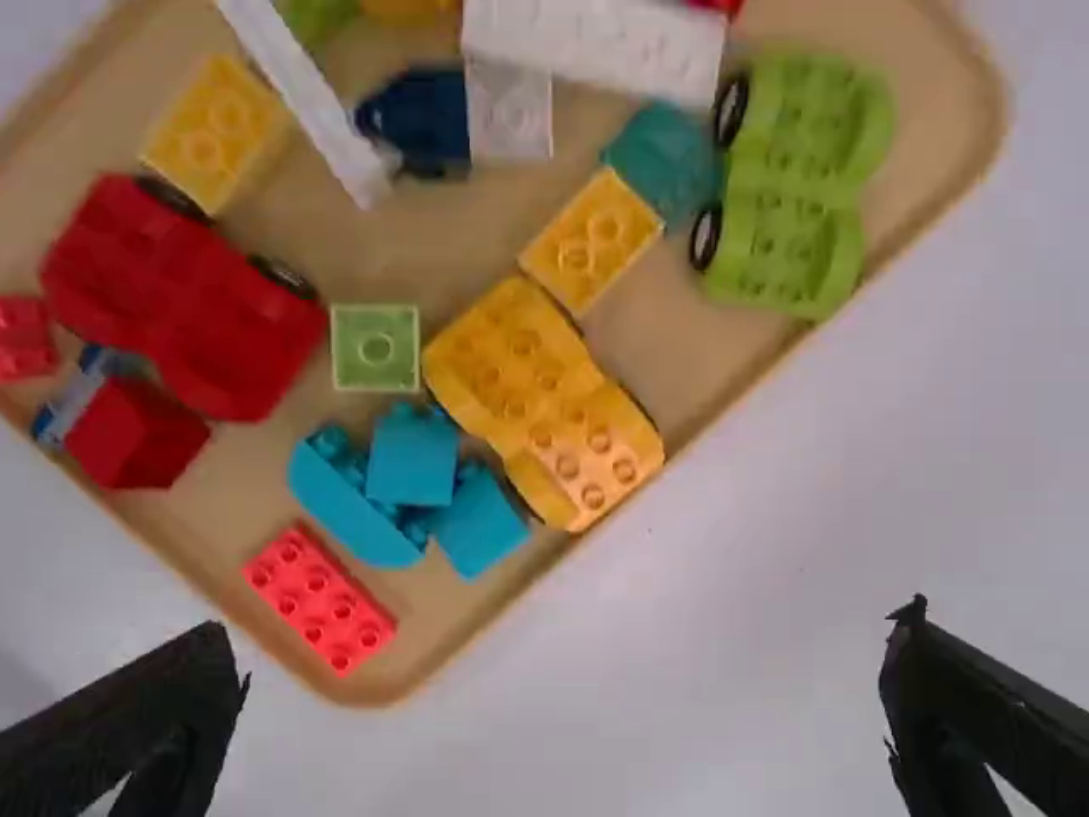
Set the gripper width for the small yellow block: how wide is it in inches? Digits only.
1.3
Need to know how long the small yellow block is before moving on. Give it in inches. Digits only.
1.9
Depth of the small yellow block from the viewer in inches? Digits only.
9.8
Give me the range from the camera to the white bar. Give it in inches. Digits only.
9.4
